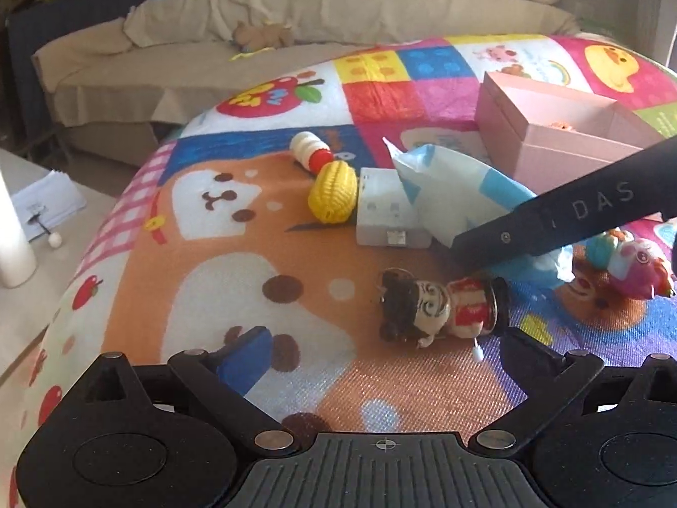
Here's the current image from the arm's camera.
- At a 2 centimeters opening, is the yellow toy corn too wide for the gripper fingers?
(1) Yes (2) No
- (1) Yes
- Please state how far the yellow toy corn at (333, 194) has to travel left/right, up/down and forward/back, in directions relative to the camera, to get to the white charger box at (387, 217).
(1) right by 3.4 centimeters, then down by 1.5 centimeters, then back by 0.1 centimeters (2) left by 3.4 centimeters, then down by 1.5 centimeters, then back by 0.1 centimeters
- (1) right by 3.4 centimeters, then down by 1.5 centimeters, then back by 0.1 centimeters
